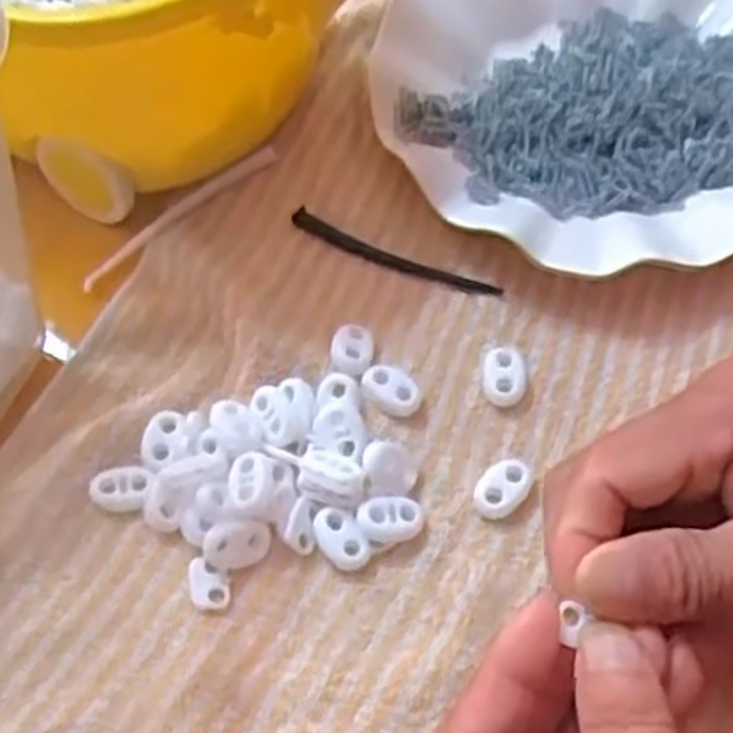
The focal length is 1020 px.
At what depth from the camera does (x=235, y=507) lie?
32.2 cm

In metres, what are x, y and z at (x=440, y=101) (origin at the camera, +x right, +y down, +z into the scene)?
(0.029, -0.104, 0.410)

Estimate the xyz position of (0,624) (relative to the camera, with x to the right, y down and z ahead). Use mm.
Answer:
(-116, 82, 320)

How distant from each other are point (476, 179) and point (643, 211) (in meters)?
0.07

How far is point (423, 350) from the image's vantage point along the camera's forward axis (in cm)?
37.1

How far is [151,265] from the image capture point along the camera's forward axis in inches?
15.32

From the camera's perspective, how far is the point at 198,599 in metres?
0.32

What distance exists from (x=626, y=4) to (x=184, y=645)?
338 mm

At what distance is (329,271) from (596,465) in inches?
5.97

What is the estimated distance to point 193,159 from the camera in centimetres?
38.6

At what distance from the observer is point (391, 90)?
0.41m

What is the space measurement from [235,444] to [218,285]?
0.07 m

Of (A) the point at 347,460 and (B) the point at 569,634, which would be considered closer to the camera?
(B) the point at 569,634

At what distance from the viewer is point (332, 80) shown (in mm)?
445

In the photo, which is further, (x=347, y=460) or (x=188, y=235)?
(x=188, y=235)

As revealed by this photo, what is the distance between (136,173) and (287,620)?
0.17 m

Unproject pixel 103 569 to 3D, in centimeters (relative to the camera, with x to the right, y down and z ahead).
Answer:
(-8.6, 6.6, 32.9)

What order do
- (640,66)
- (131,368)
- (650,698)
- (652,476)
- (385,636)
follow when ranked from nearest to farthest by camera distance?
(650,698)
(652,476)
(385,636)
(131,368)
(640,66)

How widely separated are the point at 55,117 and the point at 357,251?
11.9 centimetres

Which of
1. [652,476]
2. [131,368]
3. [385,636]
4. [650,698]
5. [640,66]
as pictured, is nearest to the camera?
[650,698]

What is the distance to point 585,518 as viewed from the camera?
274mm

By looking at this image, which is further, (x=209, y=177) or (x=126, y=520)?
(x=209, y=177)

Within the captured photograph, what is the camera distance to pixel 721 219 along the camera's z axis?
1.265ft
